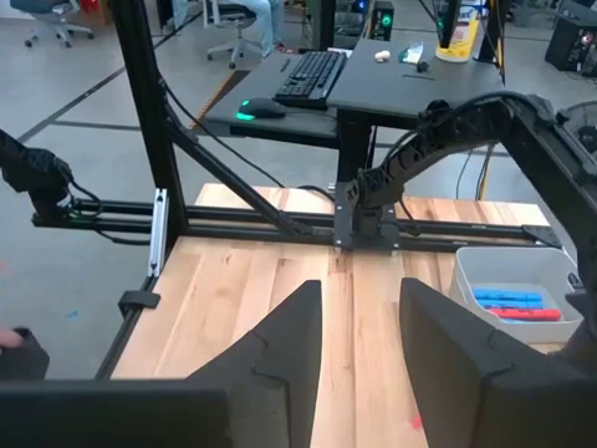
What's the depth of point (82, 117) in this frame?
3.10 m
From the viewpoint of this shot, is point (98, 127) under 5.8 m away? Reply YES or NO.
YES
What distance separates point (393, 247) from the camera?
0.75 m
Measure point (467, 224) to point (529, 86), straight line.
4.08 m
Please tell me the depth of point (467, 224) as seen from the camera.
0.81 m
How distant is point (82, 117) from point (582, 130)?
3.43 m
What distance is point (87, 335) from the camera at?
1.60 m
